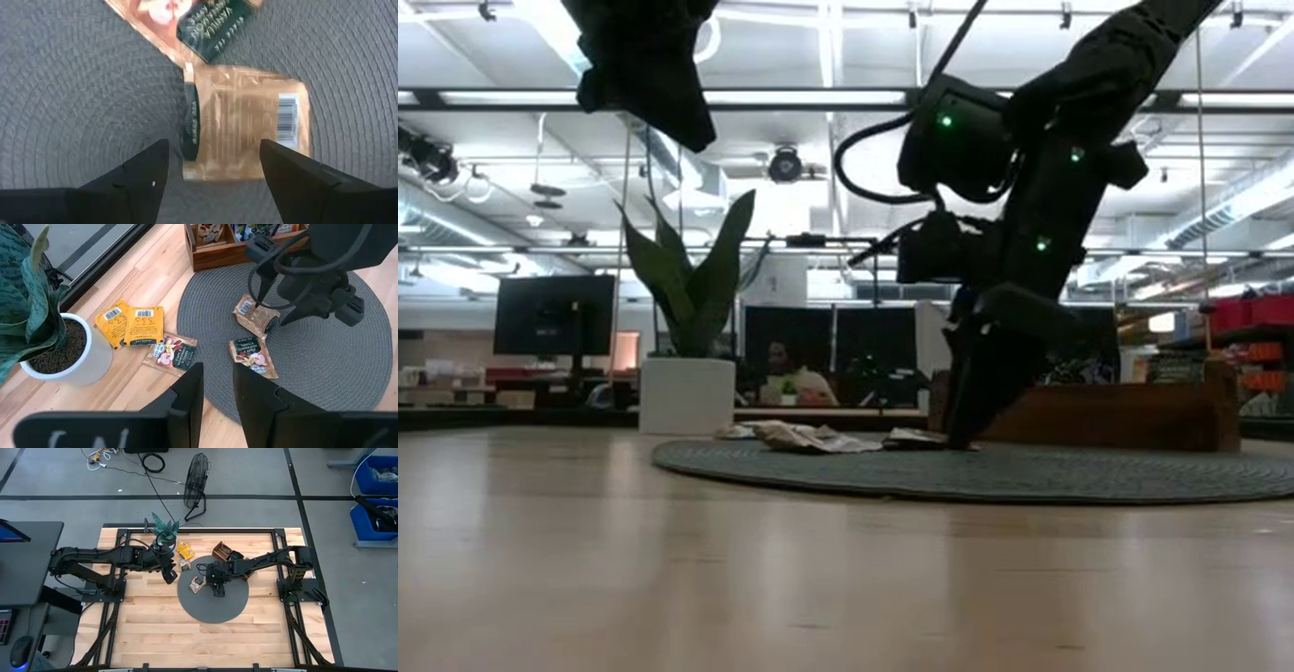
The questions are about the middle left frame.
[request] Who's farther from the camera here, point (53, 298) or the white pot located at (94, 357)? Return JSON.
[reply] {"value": "white pot located at (94, 357)"}
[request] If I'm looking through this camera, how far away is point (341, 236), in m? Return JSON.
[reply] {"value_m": 0.166}
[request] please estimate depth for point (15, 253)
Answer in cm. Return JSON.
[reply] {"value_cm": 19.1}
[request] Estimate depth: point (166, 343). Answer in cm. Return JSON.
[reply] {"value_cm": 34.0}
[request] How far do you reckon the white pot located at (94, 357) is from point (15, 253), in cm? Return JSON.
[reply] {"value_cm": 14.3}
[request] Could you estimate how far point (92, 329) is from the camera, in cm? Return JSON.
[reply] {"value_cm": 28.7}
